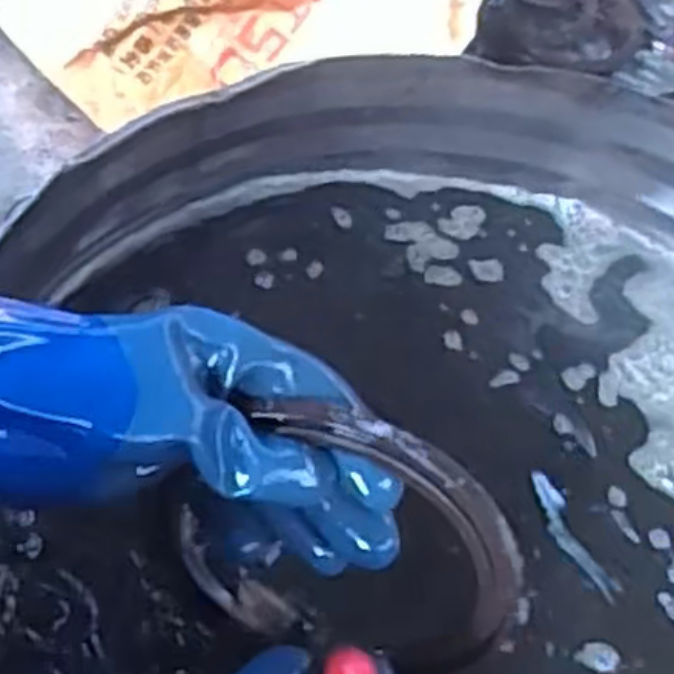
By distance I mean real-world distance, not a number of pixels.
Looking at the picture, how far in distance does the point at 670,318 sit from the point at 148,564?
1.053ft

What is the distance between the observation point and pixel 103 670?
0.471 m

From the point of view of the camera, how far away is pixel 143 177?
1.752 feet

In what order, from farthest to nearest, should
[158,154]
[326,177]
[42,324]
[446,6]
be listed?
[446,6], [326,177], [158,154], [42,324]

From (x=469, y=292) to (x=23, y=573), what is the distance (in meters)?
0.282

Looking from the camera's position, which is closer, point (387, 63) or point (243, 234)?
point (387, 63)

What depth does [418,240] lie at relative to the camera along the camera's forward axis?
0.615m

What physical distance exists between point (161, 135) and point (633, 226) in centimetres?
28.6

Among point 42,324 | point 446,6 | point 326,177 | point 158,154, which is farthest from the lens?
point 446,6

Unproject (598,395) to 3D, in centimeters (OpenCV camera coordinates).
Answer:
(13.4, 2.9, 59.3)

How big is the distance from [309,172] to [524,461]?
0.196 m

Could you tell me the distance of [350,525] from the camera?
0.406 metres

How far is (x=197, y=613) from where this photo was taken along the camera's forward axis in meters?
0.486

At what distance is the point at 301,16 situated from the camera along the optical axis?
33.83 inches

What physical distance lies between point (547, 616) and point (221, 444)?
22.4 centimetres

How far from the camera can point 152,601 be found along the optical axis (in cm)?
48.9

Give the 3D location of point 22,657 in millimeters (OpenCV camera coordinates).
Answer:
(-139, 142, 463)

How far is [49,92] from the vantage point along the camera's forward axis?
920 mm

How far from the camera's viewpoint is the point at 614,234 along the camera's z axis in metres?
0.643

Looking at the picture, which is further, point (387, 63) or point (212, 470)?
point (387, 63)

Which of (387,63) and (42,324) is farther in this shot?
(387,63)

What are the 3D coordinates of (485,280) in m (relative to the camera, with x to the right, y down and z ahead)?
(0.081, -0.032, 0.613)

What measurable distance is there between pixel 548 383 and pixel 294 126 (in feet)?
0.626
